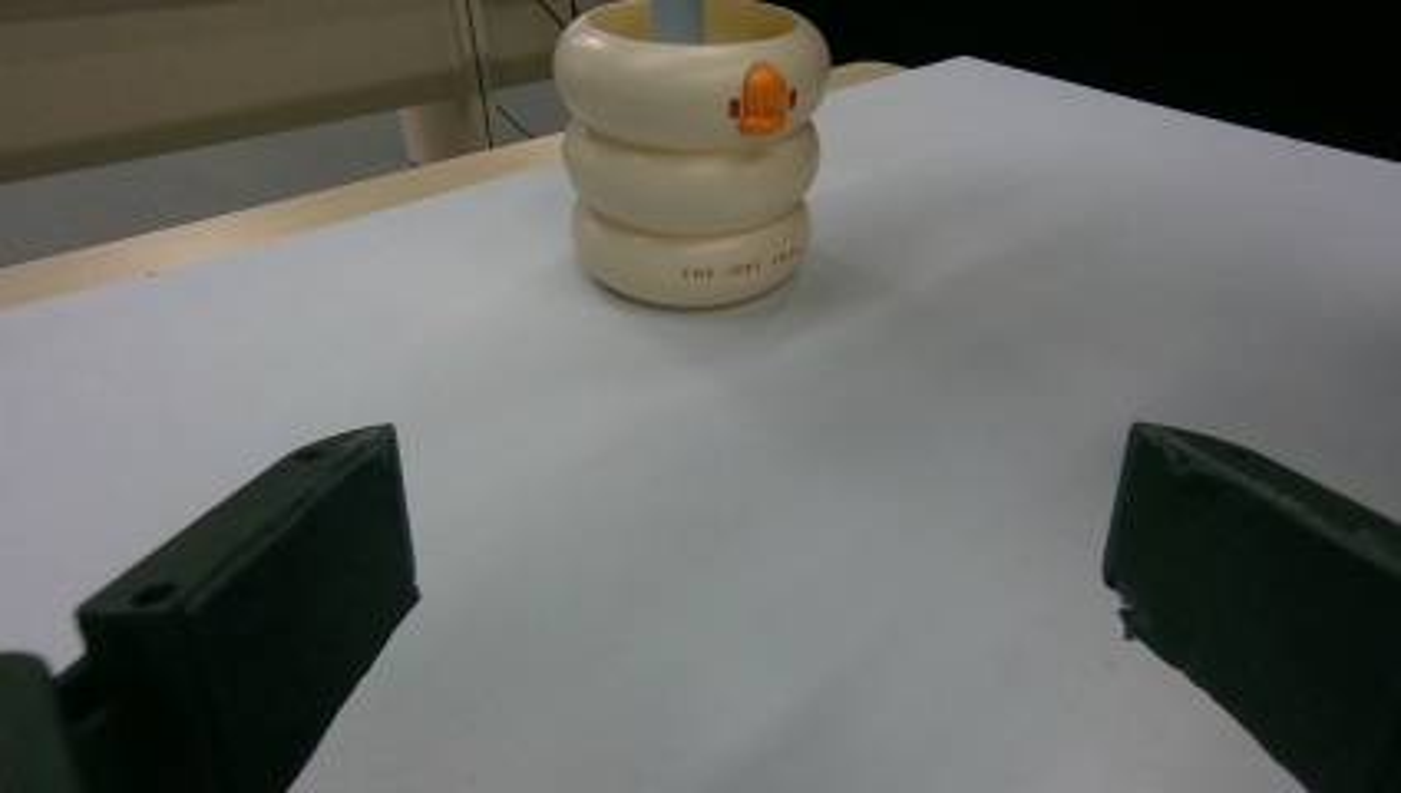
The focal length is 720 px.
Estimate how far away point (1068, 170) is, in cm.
41.3
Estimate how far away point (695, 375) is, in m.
0.263
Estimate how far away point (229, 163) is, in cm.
184.6
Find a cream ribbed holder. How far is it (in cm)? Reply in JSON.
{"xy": [692, 147], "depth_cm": 24.9}
